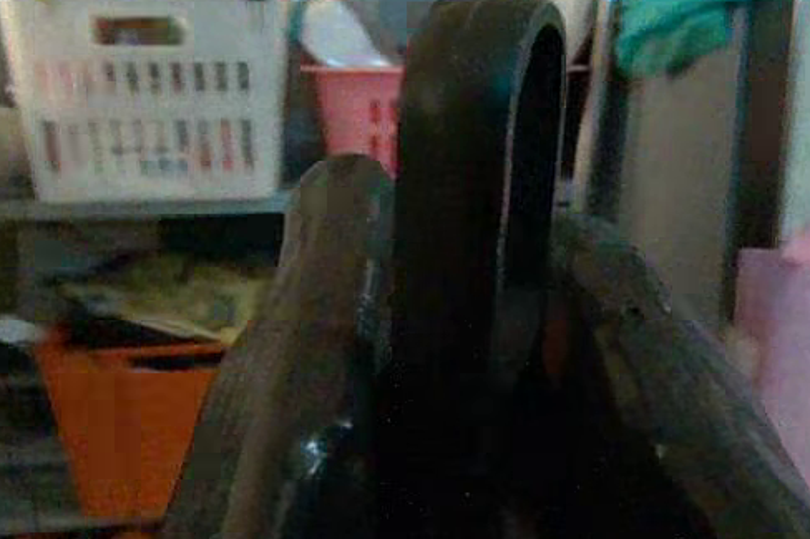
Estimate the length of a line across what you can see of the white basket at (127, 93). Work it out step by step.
True size ≈ 22.7 cm
Endpoints: (16, 94), (283, 92)
Size in the image = √((283 − 16)² + (94 − 92)²) = 267 px
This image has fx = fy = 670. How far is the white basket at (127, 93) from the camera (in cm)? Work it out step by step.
Depth = focal length × true size / size in the image = 670 × 22.7 / 267 = 57.0 cm
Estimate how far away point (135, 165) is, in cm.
59.9
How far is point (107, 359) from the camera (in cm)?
63.3
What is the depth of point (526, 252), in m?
0.07
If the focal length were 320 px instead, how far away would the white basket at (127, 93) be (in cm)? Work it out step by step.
Depth = focal length × true size / size in the image = 320 × 22.7 / 267 = 27.2 cm
